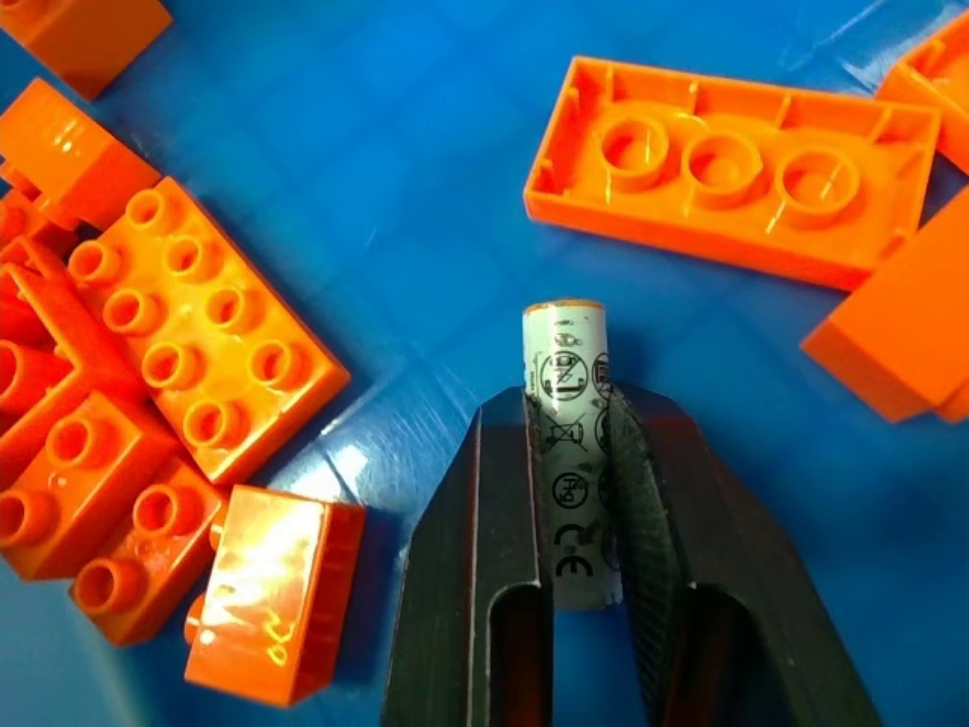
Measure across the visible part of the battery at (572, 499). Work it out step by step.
Real size ≈ 4.7 cm
Endpoints: (562, 300), (578, 609)
Apparent size = √((578 - 562)² + (609 - 300)²) = 309 px
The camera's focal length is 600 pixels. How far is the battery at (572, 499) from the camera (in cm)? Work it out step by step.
Distance = focal length × real size / apparent size = 600 × 4.7 / 309 = 9.1 cm
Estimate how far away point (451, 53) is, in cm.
13.4
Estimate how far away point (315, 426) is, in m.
0.115
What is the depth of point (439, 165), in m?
0.126
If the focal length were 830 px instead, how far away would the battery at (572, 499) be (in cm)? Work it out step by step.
Distance = focal length × real size / apparent size = 830 × 4.7 / 309 = 12.6 cm
